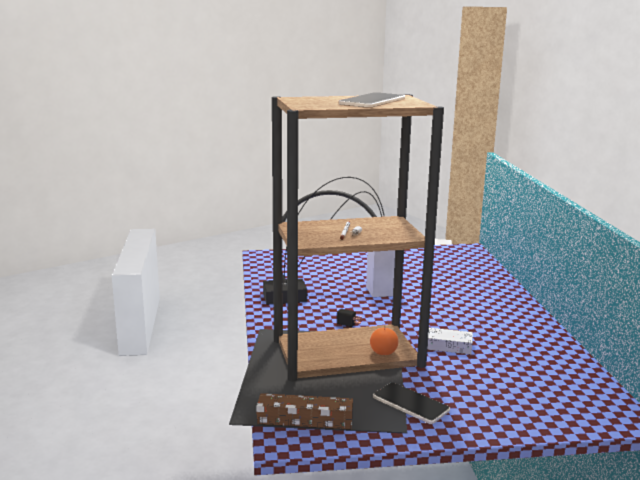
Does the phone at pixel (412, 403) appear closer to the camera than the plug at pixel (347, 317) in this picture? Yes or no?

yes

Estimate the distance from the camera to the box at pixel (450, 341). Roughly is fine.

roughly 1.7 m

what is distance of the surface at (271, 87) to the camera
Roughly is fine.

roughly 4.9 m

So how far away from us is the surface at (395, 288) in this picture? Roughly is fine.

roughly 1.7 m

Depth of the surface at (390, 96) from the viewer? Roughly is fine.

roughly 1.5 m

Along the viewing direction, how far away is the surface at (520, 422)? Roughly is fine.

roughly 1.4 m

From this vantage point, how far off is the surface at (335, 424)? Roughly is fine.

roughly 1.4 m

